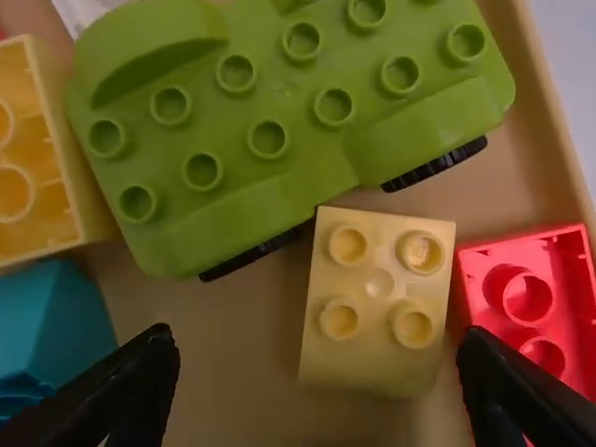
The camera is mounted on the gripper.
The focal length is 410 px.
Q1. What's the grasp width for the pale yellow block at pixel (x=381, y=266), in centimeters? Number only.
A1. 3.2

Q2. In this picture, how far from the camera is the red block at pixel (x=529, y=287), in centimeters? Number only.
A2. 10.2

